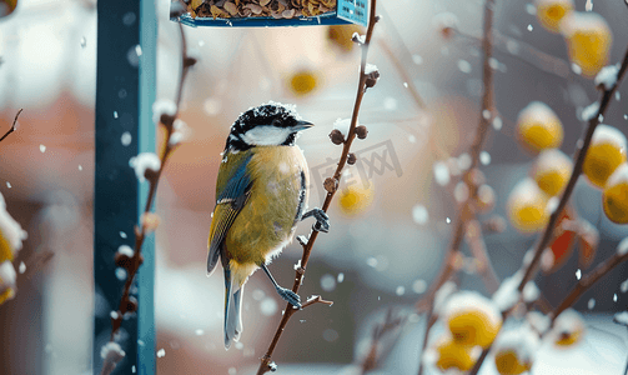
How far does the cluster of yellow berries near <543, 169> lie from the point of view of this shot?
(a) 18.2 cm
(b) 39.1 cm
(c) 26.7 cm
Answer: b
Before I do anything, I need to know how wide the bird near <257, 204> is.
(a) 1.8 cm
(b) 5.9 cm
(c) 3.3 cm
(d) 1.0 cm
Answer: b
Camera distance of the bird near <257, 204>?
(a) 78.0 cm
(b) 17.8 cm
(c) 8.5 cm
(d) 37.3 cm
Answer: d
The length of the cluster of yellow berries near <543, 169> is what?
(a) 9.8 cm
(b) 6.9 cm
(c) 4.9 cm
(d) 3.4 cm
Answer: b
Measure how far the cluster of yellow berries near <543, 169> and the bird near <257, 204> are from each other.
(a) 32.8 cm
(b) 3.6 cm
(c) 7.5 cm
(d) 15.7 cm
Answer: d
